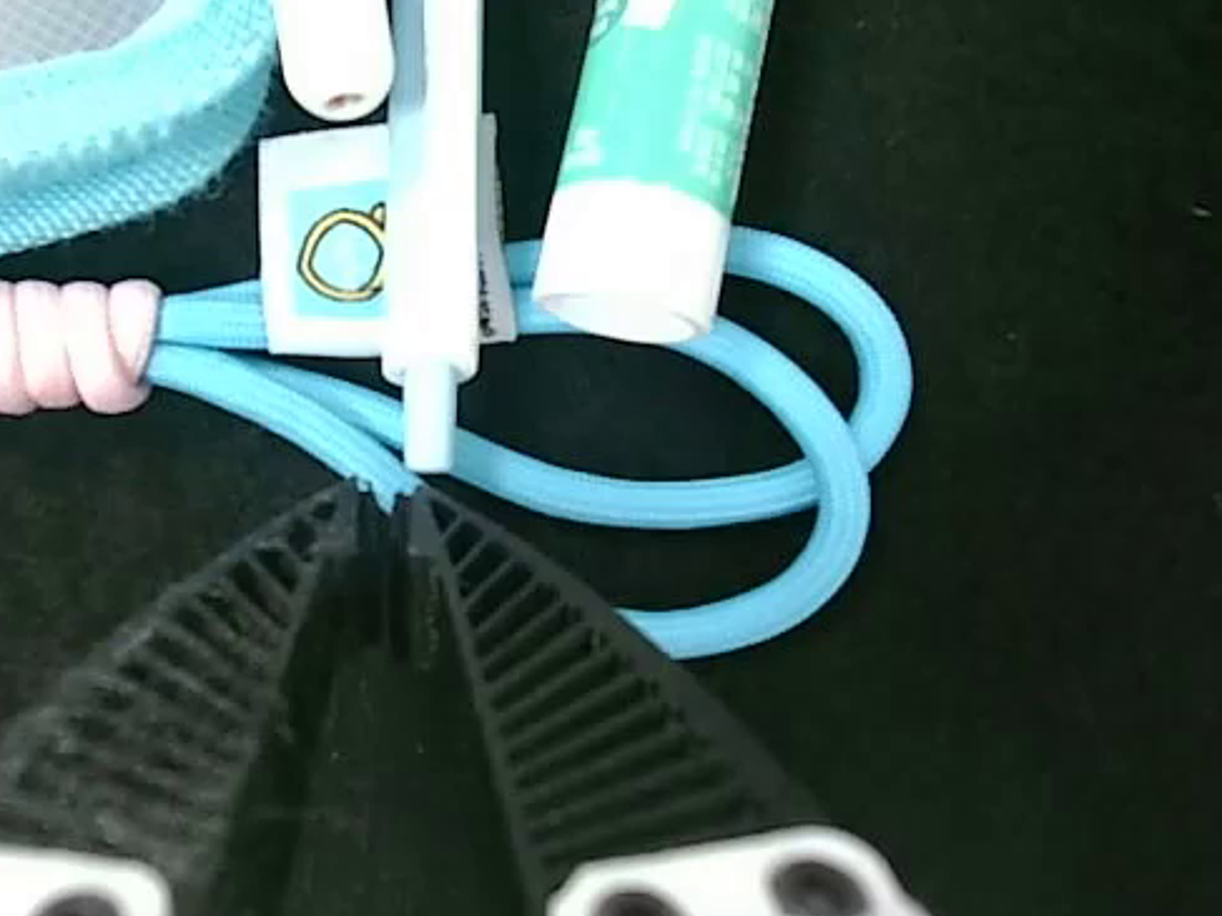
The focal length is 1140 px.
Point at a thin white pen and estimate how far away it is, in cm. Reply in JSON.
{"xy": [435, 144], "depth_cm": 12.7}
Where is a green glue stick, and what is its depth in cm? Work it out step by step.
Location: (683, 48)
Edges: (592, 29), (762, 63)
Size in pixels = sqrt((762 - 592)**2 + (63 - 29)**2) = 173 px
Physical size ~ 1.9 cm
Depth = focal length * physical size / size in pixels = 1140 * 1.9 / 173 = 12.5 cm
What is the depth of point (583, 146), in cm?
12.8
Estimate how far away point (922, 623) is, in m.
0.140
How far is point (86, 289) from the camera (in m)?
0.133
